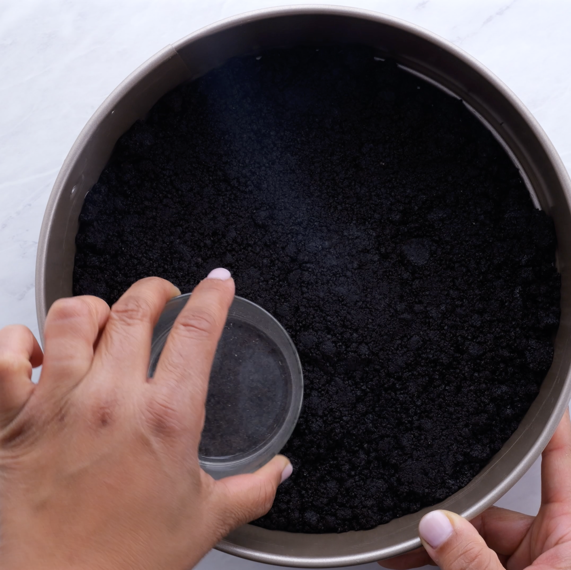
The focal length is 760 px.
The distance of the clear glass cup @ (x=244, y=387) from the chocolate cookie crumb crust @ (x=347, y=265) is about 7.2 cm.
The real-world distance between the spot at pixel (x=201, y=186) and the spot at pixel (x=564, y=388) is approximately 17.9 cm.
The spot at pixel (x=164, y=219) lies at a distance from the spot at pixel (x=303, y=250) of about 6.5 cm.
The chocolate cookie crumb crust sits 34.5 cm from the camera.
